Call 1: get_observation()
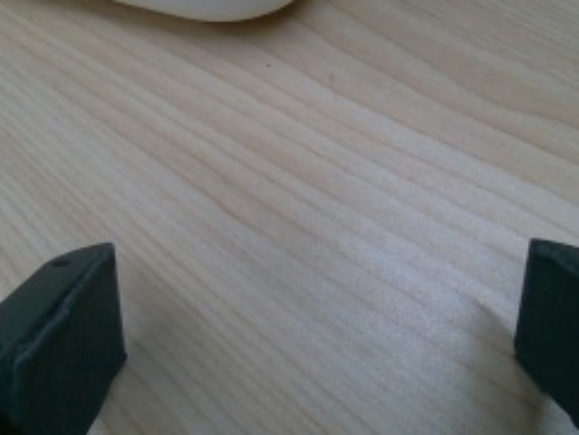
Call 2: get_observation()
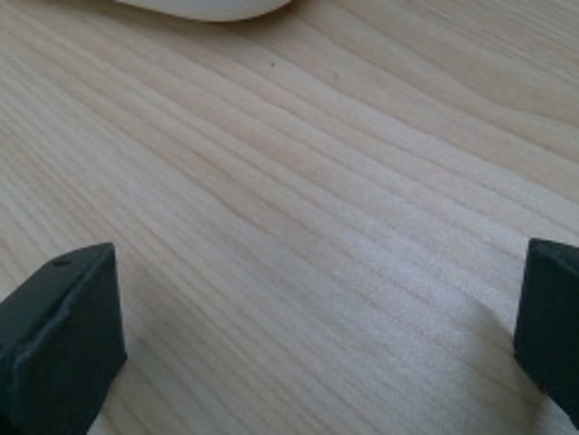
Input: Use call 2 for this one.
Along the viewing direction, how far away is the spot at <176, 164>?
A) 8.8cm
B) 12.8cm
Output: B
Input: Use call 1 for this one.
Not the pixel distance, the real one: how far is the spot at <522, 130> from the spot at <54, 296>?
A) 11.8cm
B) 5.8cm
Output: A
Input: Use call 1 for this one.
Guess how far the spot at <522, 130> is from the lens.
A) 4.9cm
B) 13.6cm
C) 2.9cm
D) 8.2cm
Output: B
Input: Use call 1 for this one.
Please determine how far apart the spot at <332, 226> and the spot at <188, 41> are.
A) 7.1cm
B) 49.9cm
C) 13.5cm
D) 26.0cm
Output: A
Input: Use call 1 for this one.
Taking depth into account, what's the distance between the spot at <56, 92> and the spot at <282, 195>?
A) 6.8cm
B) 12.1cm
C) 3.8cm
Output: A
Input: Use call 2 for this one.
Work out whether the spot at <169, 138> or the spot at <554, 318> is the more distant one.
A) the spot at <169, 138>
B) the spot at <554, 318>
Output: A
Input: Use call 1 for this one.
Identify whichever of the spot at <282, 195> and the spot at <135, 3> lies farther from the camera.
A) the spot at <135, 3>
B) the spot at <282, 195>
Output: A
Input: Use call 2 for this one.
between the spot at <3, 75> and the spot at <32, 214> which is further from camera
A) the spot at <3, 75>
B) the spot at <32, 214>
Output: A
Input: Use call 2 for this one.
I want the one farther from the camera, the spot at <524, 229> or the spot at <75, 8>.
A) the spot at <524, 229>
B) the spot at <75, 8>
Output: B
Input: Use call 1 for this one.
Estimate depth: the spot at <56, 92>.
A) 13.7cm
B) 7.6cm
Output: A
